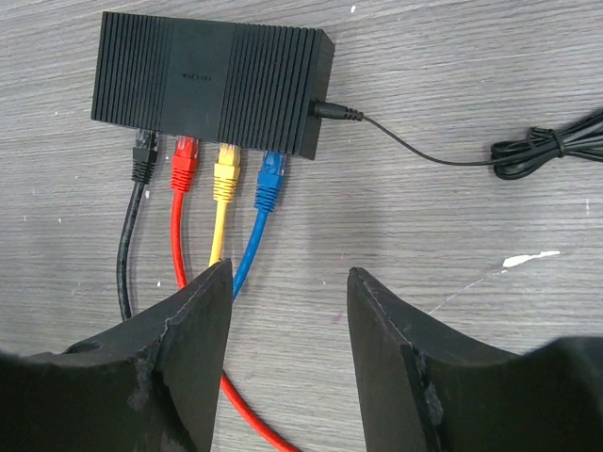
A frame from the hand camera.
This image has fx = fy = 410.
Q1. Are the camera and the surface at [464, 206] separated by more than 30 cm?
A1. Nope.

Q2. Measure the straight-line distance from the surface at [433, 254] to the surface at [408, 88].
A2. About 9.2 cm apart.

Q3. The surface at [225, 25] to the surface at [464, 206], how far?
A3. Around 16.3 cm, point to point.

